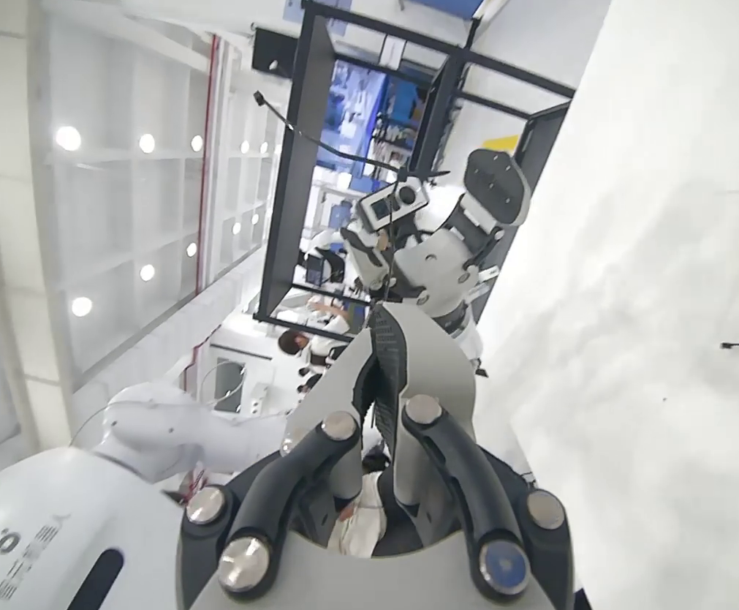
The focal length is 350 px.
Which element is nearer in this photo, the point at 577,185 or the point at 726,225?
the point at 726,225

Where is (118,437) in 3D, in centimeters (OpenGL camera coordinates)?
(-29.4, -15.6, -41.2)

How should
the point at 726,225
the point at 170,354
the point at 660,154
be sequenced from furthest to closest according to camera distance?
the point at 170,354, the point at 660,154, the point at 726,225

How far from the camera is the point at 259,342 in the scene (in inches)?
176.98

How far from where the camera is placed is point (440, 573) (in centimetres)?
5.7

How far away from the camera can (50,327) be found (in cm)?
247.0

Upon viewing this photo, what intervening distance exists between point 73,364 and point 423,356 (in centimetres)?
384.0

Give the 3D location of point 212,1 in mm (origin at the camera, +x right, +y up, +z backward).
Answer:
(-1143, 2176, -2430)

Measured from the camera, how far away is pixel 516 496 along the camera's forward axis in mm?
67

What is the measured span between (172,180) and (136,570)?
4.027m

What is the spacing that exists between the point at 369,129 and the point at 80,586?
13.114ft

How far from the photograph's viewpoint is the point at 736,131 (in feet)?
0.720

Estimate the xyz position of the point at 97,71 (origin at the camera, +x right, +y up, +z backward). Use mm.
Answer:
(-2008, 1709, -2505)

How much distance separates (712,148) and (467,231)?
19.9 cm

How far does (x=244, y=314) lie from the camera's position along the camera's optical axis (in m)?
4.619

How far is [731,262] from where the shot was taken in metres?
0.208

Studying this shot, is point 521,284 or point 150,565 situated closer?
point 150,565

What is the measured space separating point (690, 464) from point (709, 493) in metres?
0.020

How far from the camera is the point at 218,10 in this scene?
245.4 centimetres

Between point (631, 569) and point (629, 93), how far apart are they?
442 millimetres

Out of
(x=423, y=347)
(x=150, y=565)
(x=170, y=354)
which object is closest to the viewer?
(x=423, y=347)

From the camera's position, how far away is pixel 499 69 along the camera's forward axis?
733 mm

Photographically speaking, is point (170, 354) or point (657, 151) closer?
point (657, 151)
